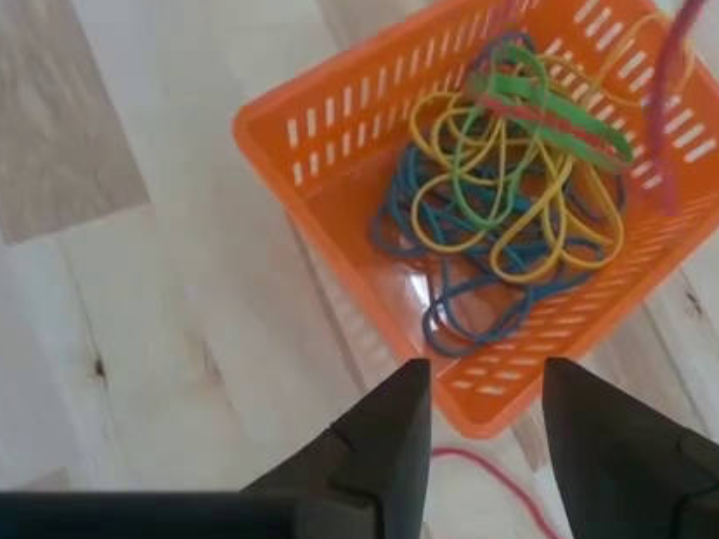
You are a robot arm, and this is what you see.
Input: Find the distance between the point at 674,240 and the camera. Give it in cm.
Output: Its depth is about 17.9 centimetres.
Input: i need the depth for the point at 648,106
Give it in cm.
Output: It's 20.9 centimetres away.
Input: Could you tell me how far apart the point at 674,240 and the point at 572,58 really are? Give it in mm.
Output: Roughly 91 millimetres.
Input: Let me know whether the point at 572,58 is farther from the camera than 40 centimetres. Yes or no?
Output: no
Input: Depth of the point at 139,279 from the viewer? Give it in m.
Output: Looks like 0.204 metres.
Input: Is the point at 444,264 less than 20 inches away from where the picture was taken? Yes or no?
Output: yes
